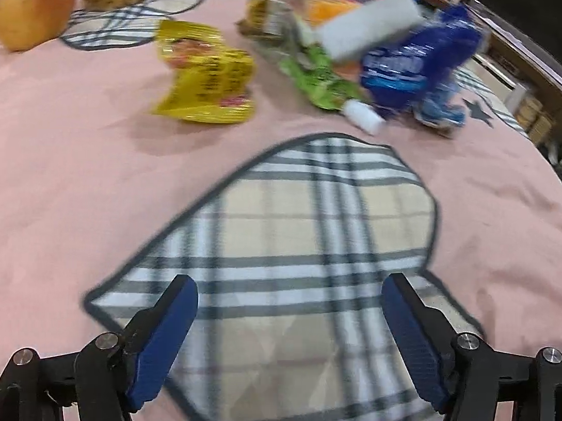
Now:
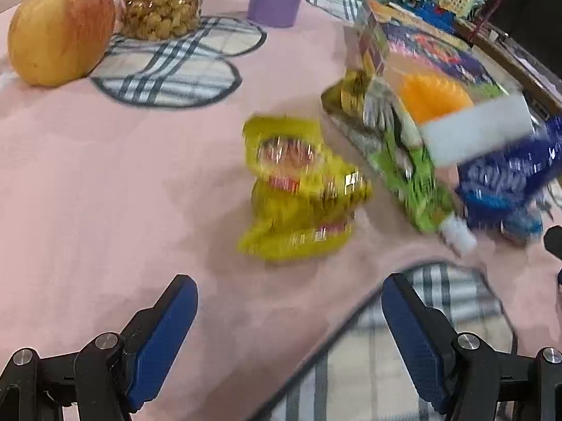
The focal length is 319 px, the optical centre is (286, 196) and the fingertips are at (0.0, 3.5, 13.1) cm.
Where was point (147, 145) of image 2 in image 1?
[97, 71]
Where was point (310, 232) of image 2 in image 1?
[213, 105]
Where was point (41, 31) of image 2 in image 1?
[18, 5]
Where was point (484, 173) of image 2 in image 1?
[382, 63]
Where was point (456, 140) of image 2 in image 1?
[346, 35]
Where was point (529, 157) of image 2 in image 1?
[422, 42]
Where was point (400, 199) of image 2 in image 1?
[301, 88]
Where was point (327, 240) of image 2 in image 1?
[224, 108]
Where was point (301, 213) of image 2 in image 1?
[197, 84]
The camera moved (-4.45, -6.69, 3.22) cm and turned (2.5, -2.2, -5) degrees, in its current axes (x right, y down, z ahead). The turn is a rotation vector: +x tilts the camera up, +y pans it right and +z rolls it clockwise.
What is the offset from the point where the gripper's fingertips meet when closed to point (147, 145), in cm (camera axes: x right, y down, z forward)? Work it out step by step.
In image 1: (97, 71)
Lens distortion: too large to triangulate
Estimated depth ≈ 17.4 cm
Right of the camera ≈ -8.2 cm
Down from the camera ≈ -3.0 cm
From the fingertips = (right, down, depth) − fingertips = (-8.2, -3.0, 17.4) − (0.0, 3.5, 13.1) = (-8.2, -6.5, 4.3) cm
Between the fingers? no
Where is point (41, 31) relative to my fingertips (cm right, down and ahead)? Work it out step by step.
In image 1: (18, 5)
Lens distortion: too large to triangulate
Estimated depth ≈ 14.5 cm
Right of the camera ≈ -16.6 cm
Down from the camera ≈ -11.1 cm
From the fingertips = (right, down, depth) − fingertips = (-16.6, -11.1, 14.5) − (0.0, 3.5, 13.1) = (-16.6, -14.6, 1.4) cm
Between the fingers? no
